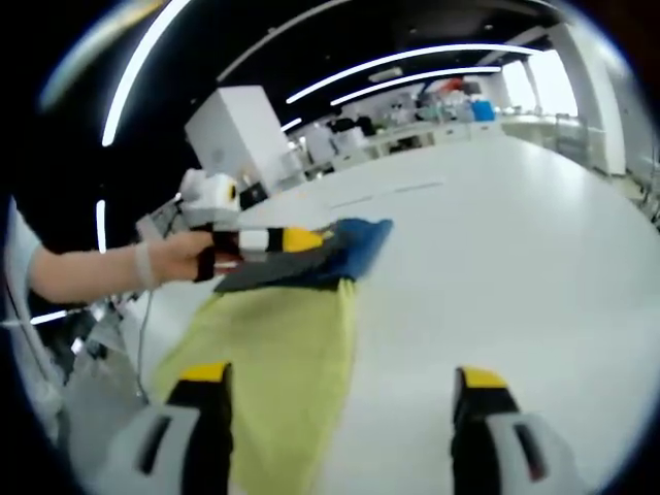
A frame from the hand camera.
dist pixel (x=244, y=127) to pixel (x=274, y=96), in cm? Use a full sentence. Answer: In the real scene, pixel (x=244, y=127) and pixel (x=274, y=96) are separated by 252.1 cm, point to point.
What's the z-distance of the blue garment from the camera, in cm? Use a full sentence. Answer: From where the picture was taken, the blue garment is about 30.8 cm away.
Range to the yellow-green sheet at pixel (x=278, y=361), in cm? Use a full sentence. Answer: The yellow-green sheet at pixel (x=278, y=361) sits 19.4 cm from the camera.
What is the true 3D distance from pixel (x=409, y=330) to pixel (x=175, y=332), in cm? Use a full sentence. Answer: The distance from pixel (x=409, y=330) to pixel (x=175, y=332) is 45.3 cm.
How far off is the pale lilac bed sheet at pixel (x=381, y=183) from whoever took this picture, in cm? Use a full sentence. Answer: I can't spot any pale lilac bed sheet.
